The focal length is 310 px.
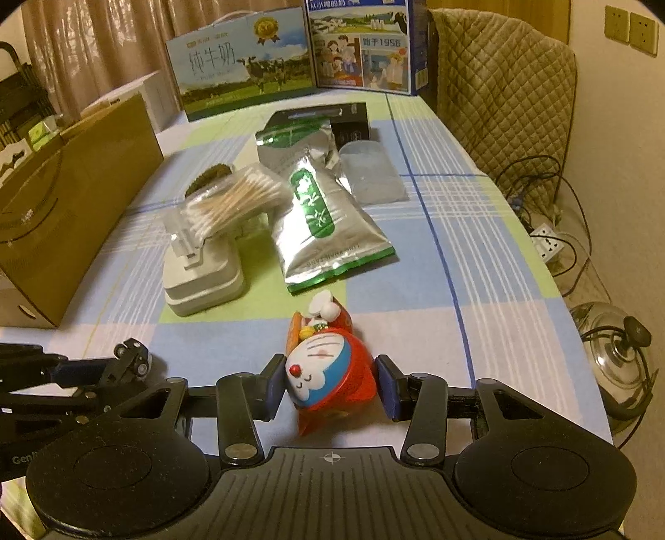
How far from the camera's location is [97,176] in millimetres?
280

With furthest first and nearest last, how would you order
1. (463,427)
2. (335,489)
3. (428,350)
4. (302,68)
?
(302,68)
(428,350)
(463,427)
(335,489)

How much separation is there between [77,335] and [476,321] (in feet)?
1.094

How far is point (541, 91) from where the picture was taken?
1.665ft

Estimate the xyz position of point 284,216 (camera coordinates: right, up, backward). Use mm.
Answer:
(-37, 56, -235)

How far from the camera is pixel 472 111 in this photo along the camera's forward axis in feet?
1.851

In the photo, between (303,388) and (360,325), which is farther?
(360,325)

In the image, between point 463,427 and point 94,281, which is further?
point 94,281

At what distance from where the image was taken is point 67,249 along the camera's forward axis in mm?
241

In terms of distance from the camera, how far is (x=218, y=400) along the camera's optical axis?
0.080 meters

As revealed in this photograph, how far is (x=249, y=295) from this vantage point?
0.737ft

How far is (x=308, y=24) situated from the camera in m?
0.427

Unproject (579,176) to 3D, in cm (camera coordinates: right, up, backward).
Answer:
(65.7, 29.5, -58.9)

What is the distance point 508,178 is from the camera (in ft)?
2.242

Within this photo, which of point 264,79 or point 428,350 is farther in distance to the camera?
point 264,79

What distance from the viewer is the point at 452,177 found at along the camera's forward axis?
303 millimetres

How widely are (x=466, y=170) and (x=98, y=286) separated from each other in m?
0.418

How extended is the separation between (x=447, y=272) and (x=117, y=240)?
35.3cm

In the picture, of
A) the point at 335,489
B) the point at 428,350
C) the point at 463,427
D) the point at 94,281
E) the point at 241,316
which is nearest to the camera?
the point at 335,489

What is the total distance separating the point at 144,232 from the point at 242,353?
216 millimetres

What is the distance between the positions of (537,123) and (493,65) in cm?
19.6

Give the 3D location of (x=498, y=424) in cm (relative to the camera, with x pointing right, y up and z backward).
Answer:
(4.0, -3.3, -6.2)

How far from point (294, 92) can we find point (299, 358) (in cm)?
58.8
